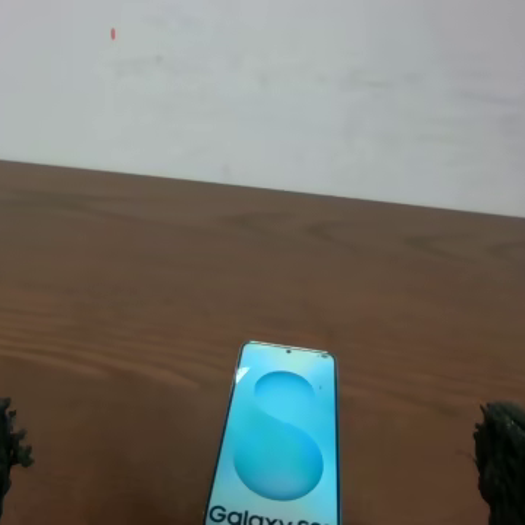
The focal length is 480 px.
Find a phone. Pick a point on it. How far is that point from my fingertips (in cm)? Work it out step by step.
Where the fingertips would meet: pixel (237, 430), depth: about 9.5 cm
Phone: pixel (274, 481), depth: about 25.2 cm
Ahead = object depth - fingertip depth = 25.2 - 9.5 = 15.7 cm
Right of the fingertips: about 1.9 cm
Down from the fingertips: about 8.3 cm
Straight-line distance = sqrt(ahead^2 + right^2 + down^2) = sqrt(15.7^2 + 1.9^2 + 8.3^2) = 17.9 cm
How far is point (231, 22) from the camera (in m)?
0.52
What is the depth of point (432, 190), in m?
0.60
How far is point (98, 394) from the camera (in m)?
0.30
